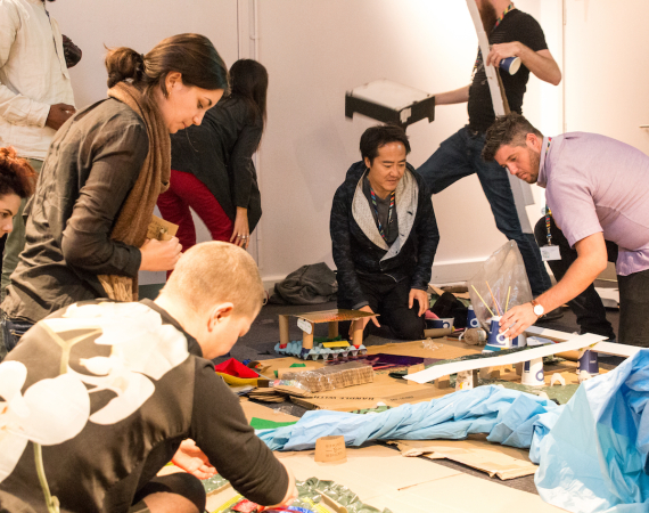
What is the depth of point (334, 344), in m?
3.230
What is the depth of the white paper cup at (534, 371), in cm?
255.1
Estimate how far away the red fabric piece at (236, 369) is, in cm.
279.5
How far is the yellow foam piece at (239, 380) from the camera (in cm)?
268.2
